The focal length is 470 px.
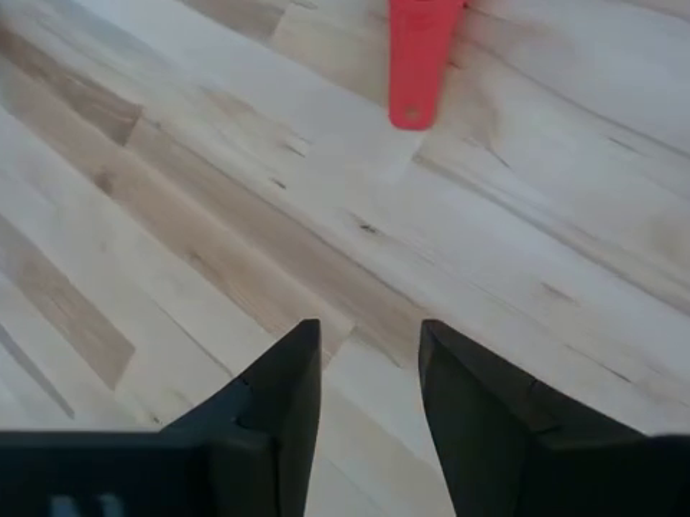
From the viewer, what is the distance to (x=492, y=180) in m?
0.29

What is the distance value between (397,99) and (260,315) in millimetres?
177

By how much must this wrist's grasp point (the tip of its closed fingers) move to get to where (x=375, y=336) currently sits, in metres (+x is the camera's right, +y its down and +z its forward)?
(0.014, 0.032, 0.199)

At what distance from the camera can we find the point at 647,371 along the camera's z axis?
0.828ft

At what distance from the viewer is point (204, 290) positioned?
1.182ft

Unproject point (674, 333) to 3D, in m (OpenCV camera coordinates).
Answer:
(0.174, 0.040, 0.249)

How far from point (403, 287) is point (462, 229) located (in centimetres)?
5.2

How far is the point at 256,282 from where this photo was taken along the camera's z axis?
344 millimetres

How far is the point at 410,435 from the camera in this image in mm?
295

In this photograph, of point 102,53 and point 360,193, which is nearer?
point 360,193

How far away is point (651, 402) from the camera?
25.1 cm

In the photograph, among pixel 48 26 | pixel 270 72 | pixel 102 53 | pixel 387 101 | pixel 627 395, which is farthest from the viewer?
pixel 48 26

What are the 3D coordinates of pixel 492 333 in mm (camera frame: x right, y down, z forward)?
(88, 45, 282)

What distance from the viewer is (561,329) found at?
0.27m

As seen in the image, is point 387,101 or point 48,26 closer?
point 387,101

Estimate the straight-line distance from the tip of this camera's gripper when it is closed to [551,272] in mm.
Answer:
199

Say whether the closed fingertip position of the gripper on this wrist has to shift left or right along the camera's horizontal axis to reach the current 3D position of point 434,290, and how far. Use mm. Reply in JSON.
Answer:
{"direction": "right", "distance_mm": 50}

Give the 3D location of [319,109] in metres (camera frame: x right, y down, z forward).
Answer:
(-0.018, -0.107, 0.335)

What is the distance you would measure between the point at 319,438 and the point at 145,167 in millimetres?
264

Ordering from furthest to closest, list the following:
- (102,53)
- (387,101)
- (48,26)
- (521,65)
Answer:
1. (48,26)
2. (102,53)
3. (387,101)
4. (521,65)

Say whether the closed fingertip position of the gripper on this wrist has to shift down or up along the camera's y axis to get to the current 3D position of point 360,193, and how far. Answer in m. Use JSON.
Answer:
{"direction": "up", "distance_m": 0.064}

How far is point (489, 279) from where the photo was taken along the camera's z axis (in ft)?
0.93

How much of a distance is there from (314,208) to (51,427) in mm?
324

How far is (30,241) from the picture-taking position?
0.44 metres

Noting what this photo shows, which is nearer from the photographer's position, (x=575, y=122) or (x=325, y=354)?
(x=575, y=122)

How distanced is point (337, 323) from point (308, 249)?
5.7 centimetres
